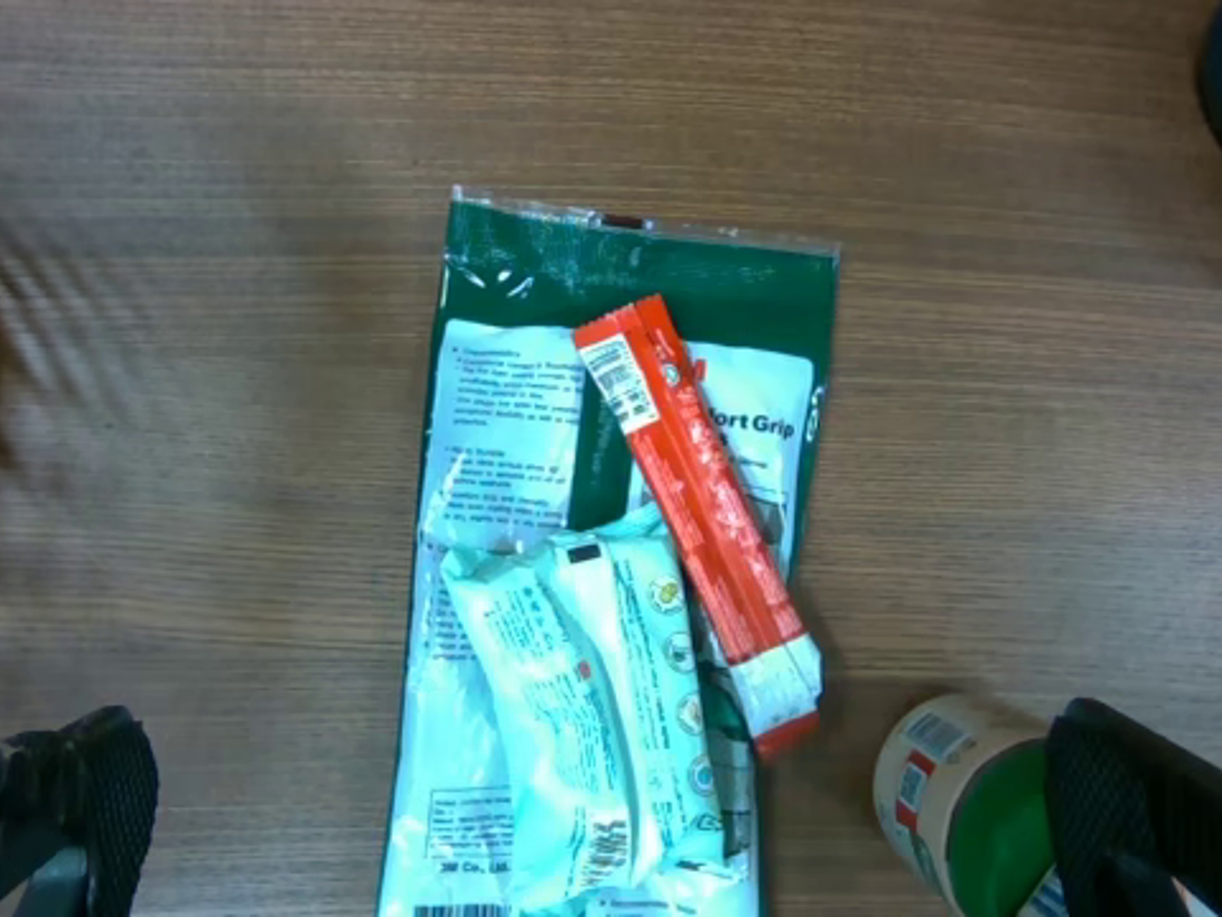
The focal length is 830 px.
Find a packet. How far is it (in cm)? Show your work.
Position in the image: (574, 620)
Endpoints: (500, 727), (695, 687)
Size in pixels = sqrt((695 - 500)^2 + (727 - 687)^2) = 199 px
Physical size ≈ 6.1 cm
Depth = focal length * physical size / size in pixels = 830 * 6.1 / 199 = 25.4 cm
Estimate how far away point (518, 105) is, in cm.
30.1
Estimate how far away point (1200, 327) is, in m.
0.317
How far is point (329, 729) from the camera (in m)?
0.287
